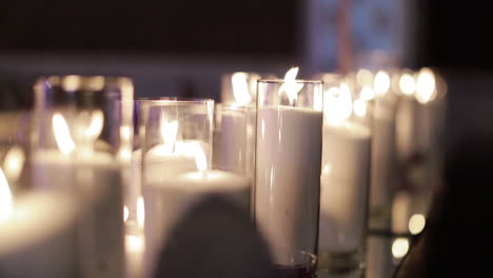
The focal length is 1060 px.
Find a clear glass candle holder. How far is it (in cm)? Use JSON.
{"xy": [343, 178], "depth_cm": 120.2}
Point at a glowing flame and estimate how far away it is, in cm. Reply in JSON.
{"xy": [62, 134], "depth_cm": 97.2}
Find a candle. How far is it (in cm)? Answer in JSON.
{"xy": [287, 170], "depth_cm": 103.8}
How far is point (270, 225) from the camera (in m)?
1.038
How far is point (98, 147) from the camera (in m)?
0.969
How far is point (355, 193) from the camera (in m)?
1.200
